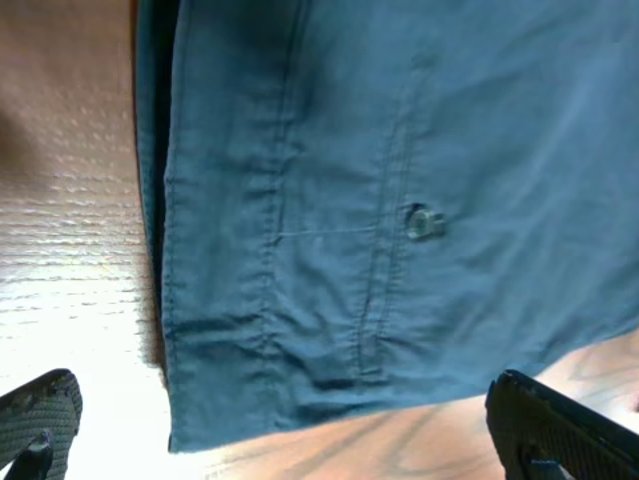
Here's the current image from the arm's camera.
What's the forward offset of the navy fabric located at column 377, row 115 from the fingertips along the tool axis?
Approx. 4 inches

Homework: given the wrist camera view, must the robot's hand move up or down to point directly at the navy fabric located at column 377, row 115?
Up

Whether the navy fabric located at column 377, row 115 is to the gripper's right. Write 1 for yes and 0 for no.
1

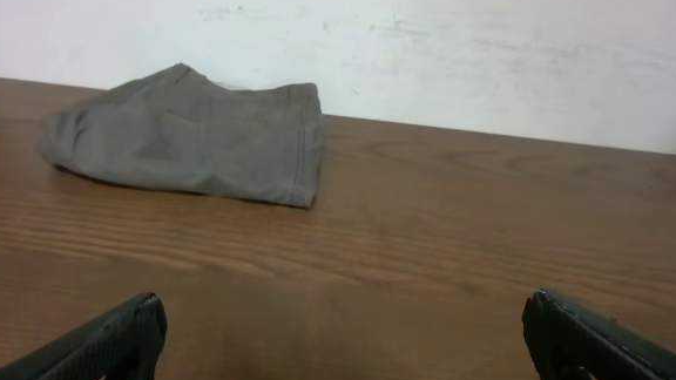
What's the forward offset of the fabric located at column 171, row 134 from the fingertips along the tool axis?
Approx. 13 inches

Whether the fabric located at column 171, row 134 is to the gripper's right. Write 1 for yes and 0 for no.
0

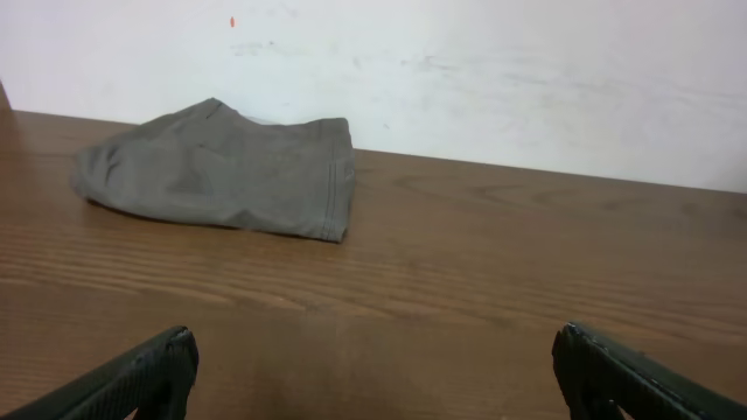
What's the forward offset of the fabric located at column 203, row 168 from the fingertips along the tool axis?
Approx. 13 inches

Whether the fabric located at column 203, row 168 is to the gripper's right. Write 1 for yes and 0 for no.
0

